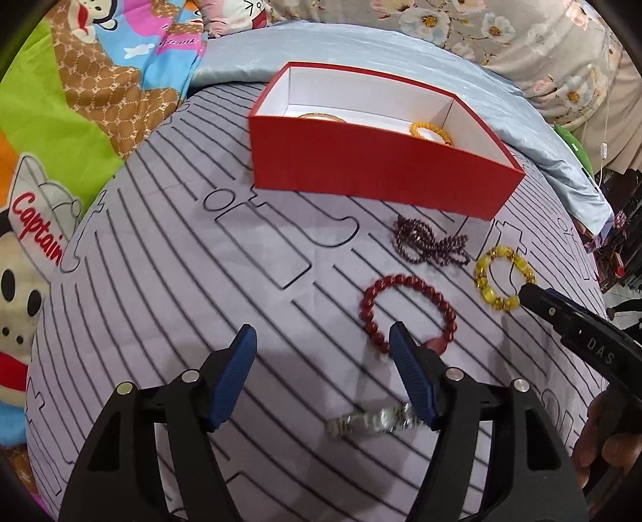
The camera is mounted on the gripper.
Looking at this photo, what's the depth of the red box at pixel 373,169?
Depth: 6.6 inches.

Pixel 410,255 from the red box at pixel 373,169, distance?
About 2.7 inches apart.

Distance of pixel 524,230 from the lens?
Somewhere near 8.2 inches.

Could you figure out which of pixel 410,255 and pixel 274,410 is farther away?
It's pixel 410,255.

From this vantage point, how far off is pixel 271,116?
It's about 5.4 inches away.

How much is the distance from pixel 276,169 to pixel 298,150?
1.0 inches or so.

